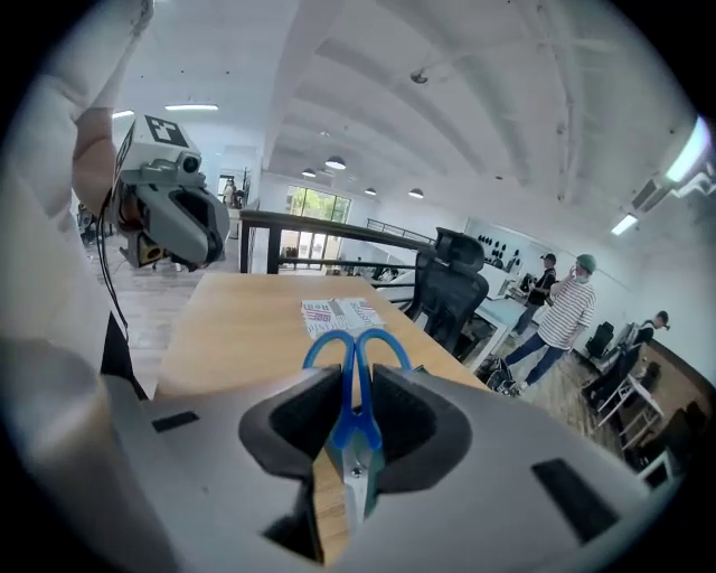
the point at column 384, row 241 vs the point at column 385, row 193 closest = point at column 384, row 241
camera depth of the point at column 444, row 309 (inches) = 36.1
depth reading for the point at column 355, row 321 (inches) = 20.5
viewer distance to the point at column 228, row 302 (inches) = 18.8
the point at column 424, row 265 distance to camera (inches) = 38.9
